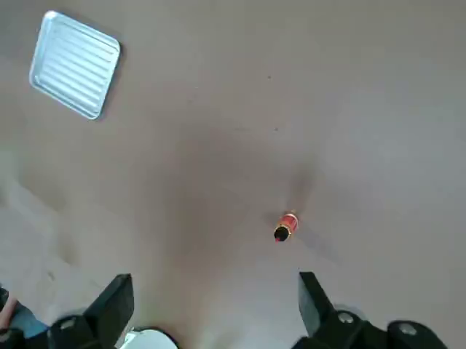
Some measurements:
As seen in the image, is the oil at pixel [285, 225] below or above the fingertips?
Above.
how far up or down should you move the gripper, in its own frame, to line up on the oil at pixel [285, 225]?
Down 2.7 inches.
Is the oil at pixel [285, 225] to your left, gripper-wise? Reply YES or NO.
NO.
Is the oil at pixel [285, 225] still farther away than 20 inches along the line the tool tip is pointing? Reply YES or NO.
NO.
